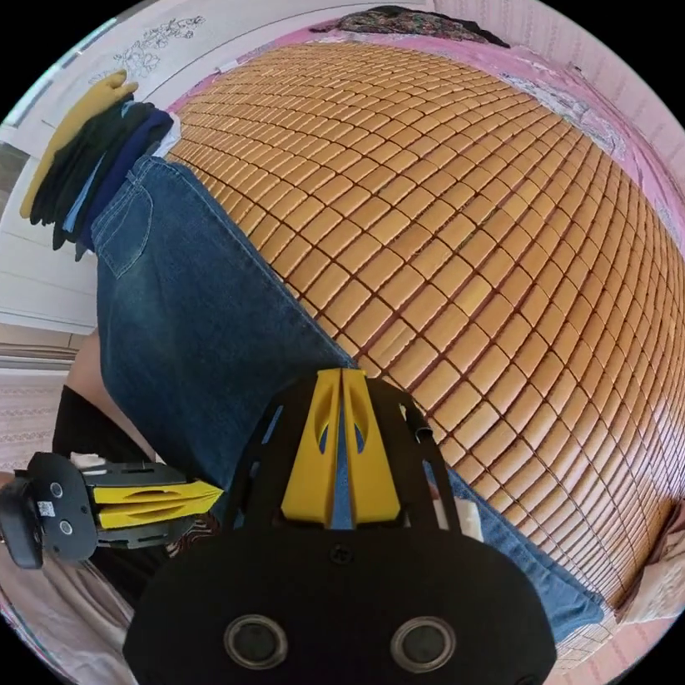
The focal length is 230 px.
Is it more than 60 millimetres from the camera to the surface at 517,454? Yes
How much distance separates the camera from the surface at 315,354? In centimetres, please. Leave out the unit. 15.8
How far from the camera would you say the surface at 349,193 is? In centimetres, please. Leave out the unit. 19.6
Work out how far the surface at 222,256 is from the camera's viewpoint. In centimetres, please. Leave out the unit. 18.5
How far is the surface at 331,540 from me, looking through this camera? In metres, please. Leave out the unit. 0.041
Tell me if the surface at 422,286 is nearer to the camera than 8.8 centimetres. No
